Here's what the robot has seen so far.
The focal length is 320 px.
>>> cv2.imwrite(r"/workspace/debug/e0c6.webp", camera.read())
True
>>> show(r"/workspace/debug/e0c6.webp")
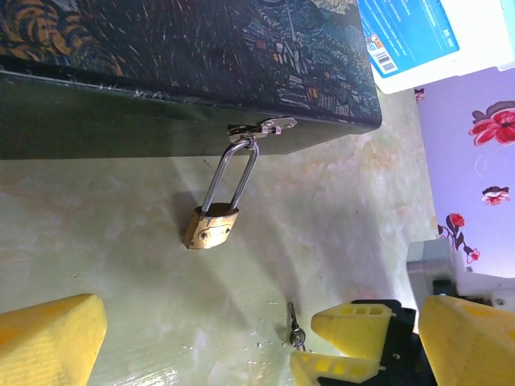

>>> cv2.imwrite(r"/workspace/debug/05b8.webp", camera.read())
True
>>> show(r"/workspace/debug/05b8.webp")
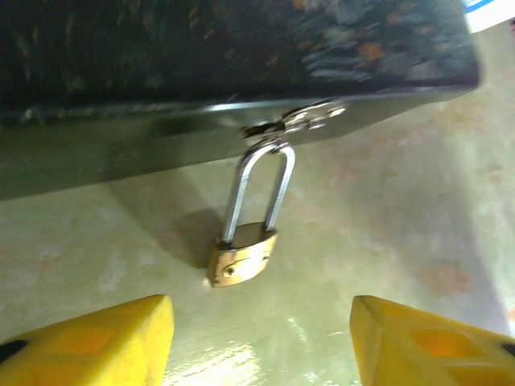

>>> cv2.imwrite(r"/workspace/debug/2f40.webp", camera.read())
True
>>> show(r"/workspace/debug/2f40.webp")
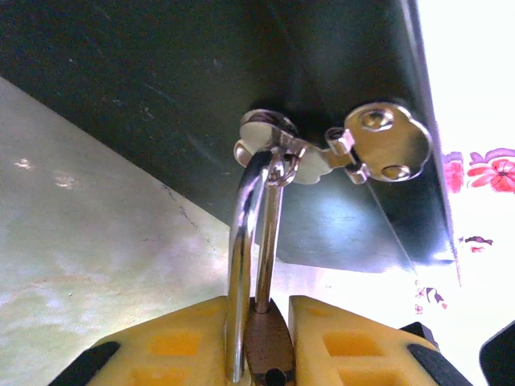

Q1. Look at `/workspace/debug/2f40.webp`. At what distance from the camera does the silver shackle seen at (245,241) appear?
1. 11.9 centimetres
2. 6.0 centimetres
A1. 2

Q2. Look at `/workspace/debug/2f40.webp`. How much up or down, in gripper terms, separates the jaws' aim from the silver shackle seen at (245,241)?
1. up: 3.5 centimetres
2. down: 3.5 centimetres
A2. 1

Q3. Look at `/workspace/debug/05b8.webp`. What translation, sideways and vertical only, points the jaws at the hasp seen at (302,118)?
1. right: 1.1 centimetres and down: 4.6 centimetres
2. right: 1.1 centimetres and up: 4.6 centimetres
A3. 2

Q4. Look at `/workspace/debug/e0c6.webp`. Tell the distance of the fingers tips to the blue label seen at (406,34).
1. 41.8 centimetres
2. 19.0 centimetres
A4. 1

